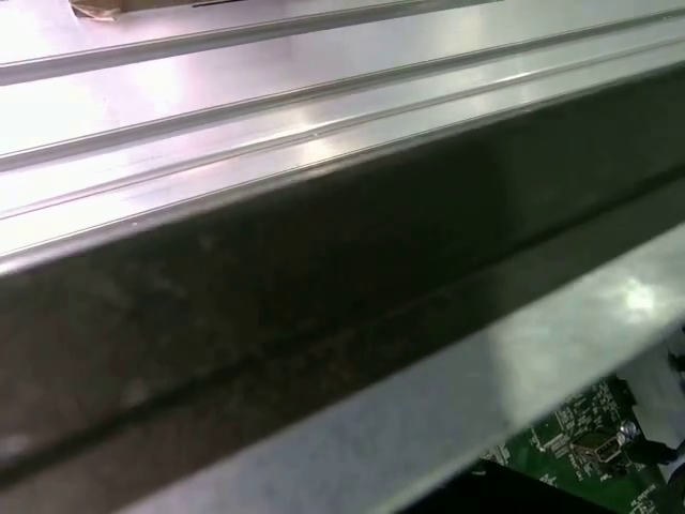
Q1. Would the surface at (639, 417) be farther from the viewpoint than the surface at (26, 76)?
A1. Yep.

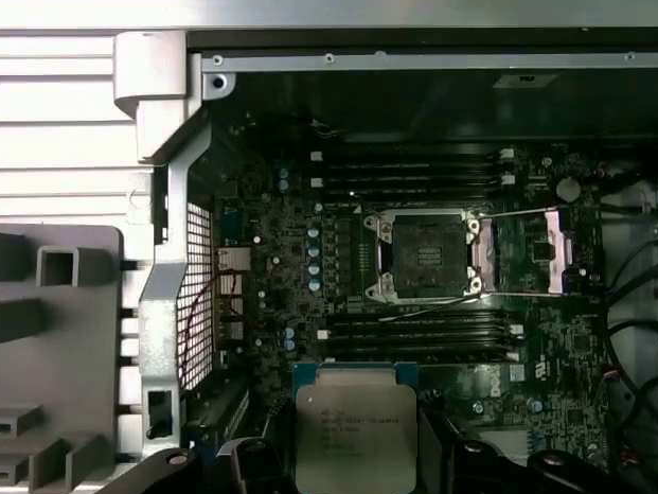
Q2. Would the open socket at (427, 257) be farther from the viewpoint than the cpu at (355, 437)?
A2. Yep.

